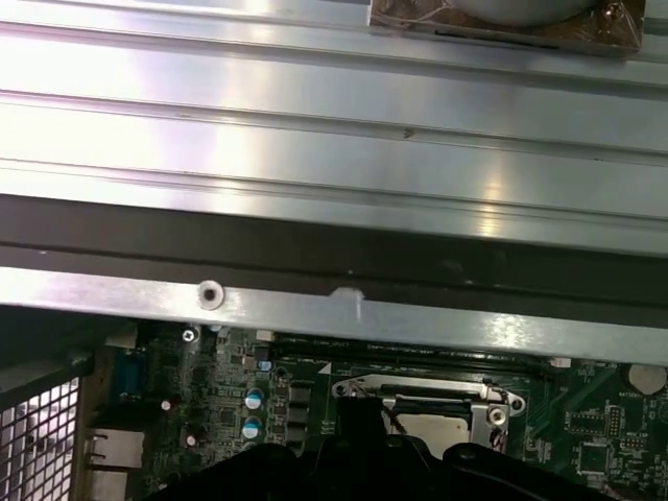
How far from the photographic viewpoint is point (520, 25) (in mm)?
237

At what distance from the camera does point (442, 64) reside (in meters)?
0.246

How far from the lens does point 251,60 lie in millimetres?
243

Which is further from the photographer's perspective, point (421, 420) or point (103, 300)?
point (421, 420)

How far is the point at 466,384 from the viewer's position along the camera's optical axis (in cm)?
21.7

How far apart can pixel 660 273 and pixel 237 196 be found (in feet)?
0.693

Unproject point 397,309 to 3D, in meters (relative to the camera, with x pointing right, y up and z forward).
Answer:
(0.011, -0.009, 0.070)

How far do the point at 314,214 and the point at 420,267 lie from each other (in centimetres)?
18.3

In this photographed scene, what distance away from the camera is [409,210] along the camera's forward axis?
252 millimetres

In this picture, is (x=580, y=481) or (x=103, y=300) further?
(x=580, y=481)

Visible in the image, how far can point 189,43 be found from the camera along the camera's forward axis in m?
0.242

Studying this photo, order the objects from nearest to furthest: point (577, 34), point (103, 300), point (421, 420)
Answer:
point (103, 300) < point (421, 420) < point (577, 34)

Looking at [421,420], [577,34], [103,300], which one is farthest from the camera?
[577,34]

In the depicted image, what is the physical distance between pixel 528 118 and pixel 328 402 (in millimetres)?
202

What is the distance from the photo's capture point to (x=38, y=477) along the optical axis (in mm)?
157

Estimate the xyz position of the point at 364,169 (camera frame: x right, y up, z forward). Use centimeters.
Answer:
(2.0, 5.1, 24.8)

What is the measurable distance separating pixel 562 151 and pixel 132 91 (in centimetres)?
25.9

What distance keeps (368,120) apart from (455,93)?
55mm

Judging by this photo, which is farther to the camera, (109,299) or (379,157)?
(379,157)

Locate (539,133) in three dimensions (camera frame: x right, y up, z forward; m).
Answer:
(0.125, 0.074, 0.247)

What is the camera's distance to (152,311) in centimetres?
6.9

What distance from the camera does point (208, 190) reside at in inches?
9.61
